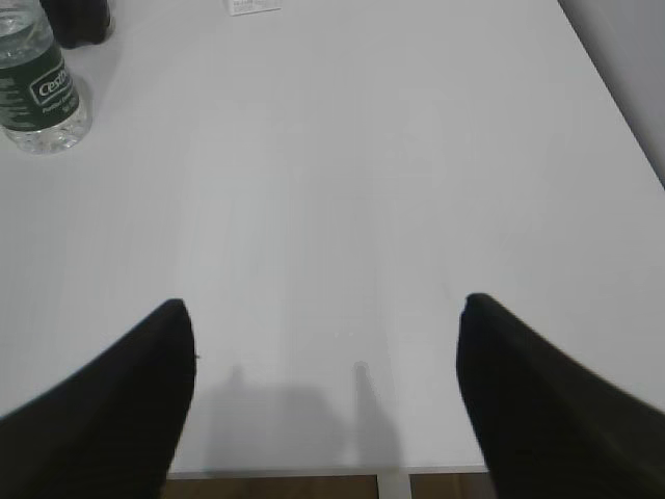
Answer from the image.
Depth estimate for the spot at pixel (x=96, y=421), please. About 0.073 m
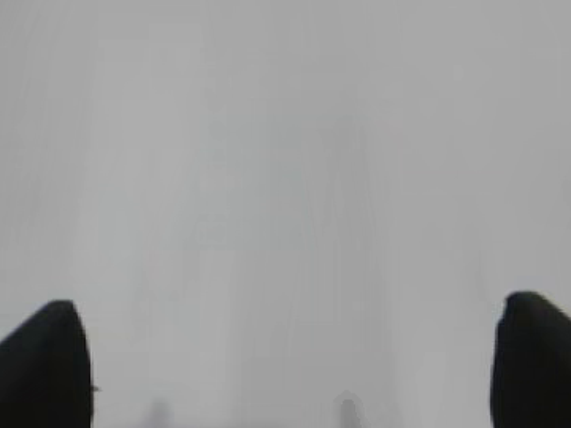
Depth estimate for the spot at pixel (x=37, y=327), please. About 0.108 m
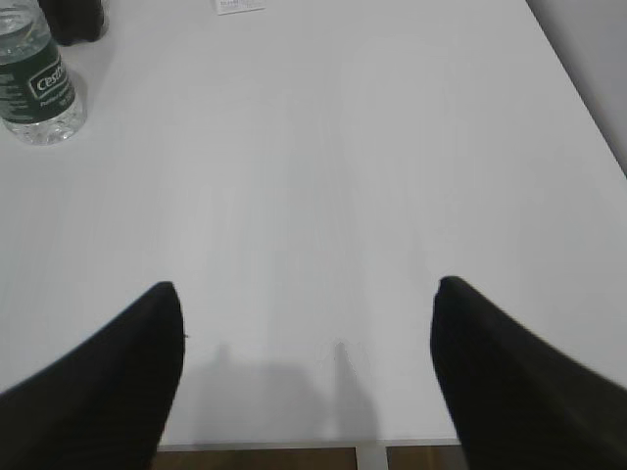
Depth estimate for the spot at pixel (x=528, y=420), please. About 0.075 m
